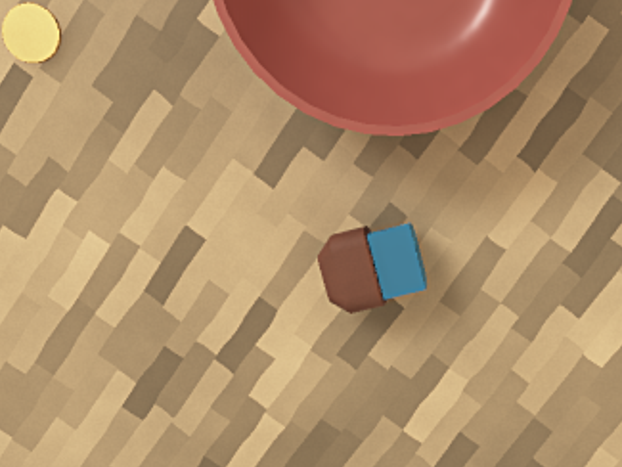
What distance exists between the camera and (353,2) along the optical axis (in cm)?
30.0

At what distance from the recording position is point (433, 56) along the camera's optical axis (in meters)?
0.295

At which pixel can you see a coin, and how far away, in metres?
[31,33], 0.324 metres

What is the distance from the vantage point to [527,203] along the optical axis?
0.979 ft

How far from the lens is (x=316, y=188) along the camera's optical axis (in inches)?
12.28

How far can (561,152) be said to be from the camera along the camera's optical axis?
29.5 centimetres

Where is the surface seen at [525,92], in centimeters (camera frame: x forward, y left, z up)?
(29.6, -7.4, 4.9)

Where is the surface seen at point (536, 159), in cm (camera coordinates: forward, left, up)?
(29.7, -7.9, 2.6)

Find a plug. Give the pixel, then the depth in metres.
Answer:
(372,266), 0.292 metres

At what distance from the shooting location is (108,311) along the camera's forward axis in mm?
330

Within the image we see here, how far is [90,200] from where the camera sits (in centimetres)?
32.8

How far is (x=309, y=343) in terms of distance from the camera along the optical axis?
31.8 centimetres
